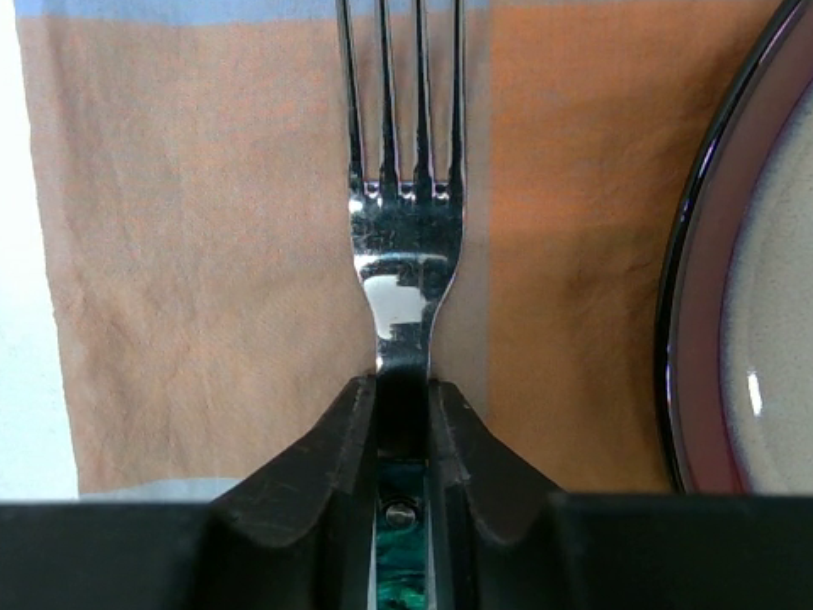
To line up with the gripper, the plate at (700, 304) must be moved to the left in this image.
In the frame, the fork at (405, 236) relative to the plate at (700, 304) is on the left.
